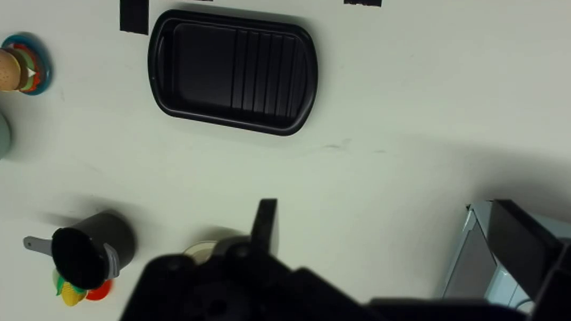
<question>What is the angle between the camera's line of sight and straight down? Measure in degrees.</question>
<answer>23°.</answer>
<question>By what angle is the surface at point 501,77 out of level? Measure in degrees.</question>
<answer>0°.</answer>
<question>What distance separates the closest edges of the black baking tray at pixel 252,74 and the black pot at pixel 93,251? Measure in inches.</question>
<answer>9 in.</answer>
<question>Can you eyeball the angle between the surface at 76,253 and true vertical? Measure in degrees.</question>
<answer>89°.</answer>
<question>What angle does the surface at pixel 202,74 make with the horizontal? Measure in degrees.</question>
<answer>1°.</answer>
